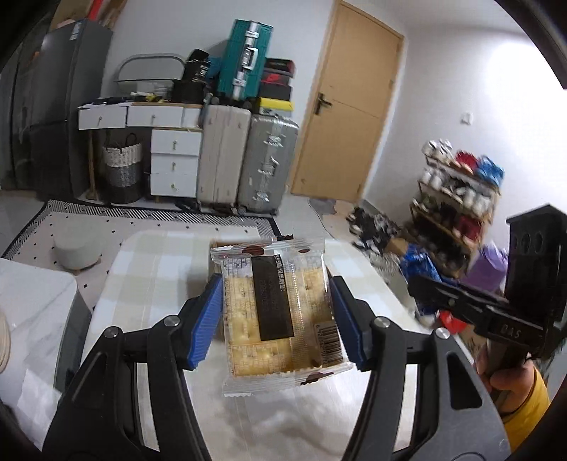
Operator: Can you see whether the black label strip at column 276, row 312 or the shoe rack at column 457, row 199 is farther from the camera?
Robot: I think the shoe rack.
Operator: Of the point at column 219, row 206 and the tan wooden door at column 346, row 116, which one is farther from the camera?
Robot: The tan wooden door at column 346, row 116 lies farther out.
Operator: From where the camera sits, does the point at column 439, row 330 lie nearer than the point at column 458, row 177?
Robot: Yes.
Operator: What's the distance from my viewpoint to the point at column 261, row 124, in feet?
Robot: Approximately 4.5 feet.
Operator: How far is it from the black label strip at column 276, row 312 over to the tan wooden door at column 346, row 116, in feet?
Robot: My estimate is 7.8 feet.
Operator: Find the distance between the point at column 306, row 209 and the camera. Give it in feet.
Robot: Roughly 6.8 feet from the viewpoint.
